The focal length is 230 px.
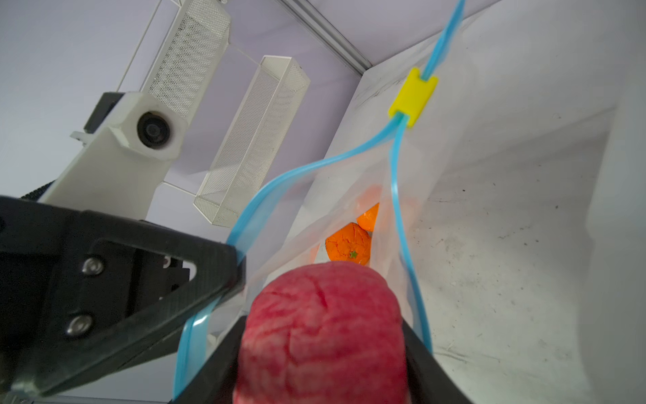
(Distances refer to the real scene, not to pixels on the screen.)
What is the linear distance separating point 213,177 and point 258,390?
1.728ft

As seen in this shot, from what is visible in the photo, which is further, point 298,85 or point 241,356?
point 298,85

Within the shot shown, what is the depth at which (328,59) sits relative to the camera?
59.3cm

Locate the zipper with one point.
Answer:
[395, 195]

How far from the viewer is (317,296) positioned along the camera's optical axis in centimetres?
7.3

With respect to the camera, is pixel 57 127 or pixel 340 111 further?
pixel 340 111

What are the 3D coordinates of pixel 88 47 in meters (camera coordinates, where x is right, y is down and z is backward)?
(-0.442, -0.272, -0.411)

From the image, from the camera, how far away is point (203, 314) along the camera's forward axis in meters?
0.09

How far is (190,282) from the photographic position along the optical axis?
0.292 ft

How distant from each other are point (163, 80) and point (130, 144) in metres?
0.40

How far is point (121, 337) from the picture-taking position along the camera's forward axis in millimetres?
85

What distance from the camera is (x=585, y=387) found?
0.14m

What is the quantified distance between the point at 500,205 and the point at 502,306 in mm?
81

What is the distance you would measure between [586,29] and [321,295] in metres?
0.32

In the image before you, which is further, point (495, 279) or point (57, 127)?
point (57, 127)

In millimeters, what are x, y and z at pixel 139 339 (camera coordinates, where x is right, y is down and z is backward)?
(-69, 48, -85)

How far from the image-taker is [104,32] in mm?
414

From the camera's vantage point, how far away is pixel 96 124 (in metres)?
0.13
